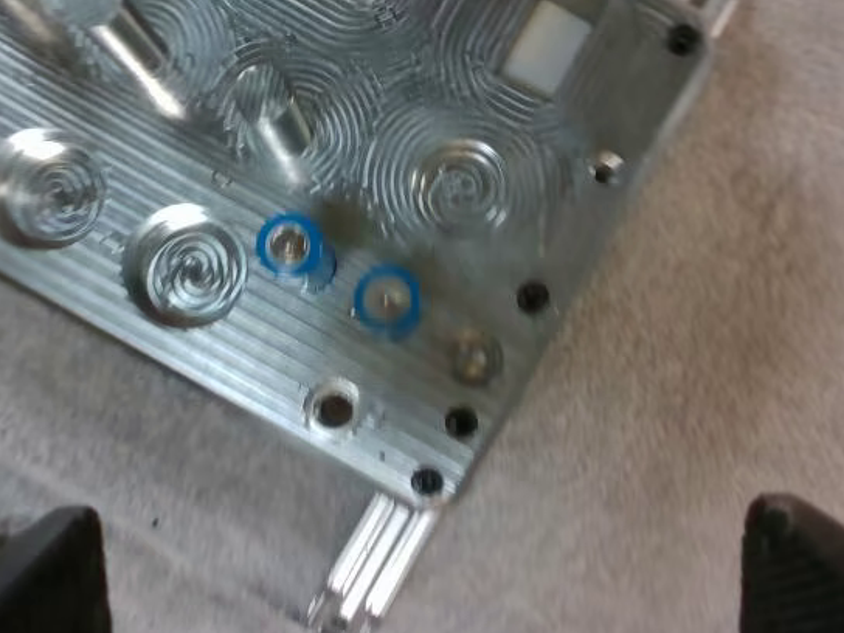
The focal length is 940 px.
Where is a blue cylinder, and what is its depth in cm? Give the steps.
Pixel: (292, 250)
Opposite edges: (277, 274), (321, 230)
Span in the image = sqrt((321 - 277)^2 + (274 - 230)^2) = 62 px
True span ≈ 1.7 cm
Distance = focal length * true span / span in the image = 940 * 1.7 / 62 = 25.8 cm
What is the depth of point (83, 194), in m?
0.31
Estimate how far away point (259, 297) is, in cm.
30.3
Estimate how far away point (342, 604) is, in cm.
33.1
